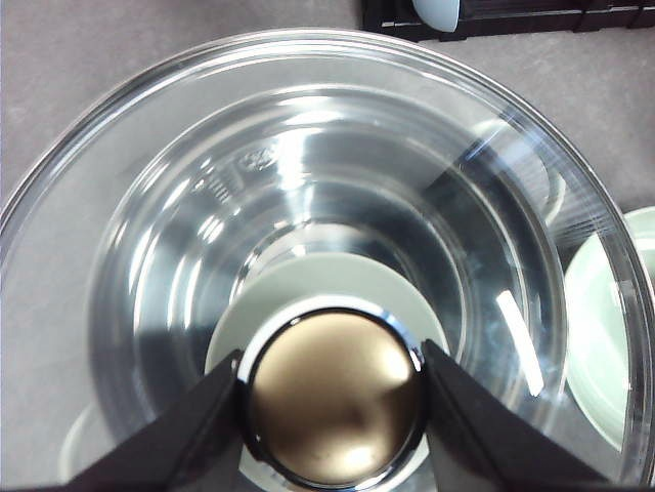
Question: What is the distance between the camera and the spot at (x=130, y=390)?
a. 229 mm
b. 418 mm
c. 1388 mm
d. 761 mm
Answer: a

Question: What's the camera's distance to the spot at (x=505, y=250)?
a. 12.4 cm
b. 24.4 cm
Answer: b

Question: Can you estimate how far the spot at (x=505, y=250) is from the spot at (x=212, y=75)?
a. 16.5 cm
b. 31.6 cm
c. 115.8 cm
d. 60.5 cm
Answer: a

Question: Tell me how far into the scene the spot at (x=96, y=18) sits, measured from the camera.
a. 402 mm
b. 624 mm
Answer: a

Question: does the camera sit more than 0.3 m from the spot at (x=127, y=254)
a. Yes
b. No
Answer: b

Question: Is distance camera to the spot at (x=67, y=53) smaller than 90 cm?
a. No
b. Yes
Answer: b

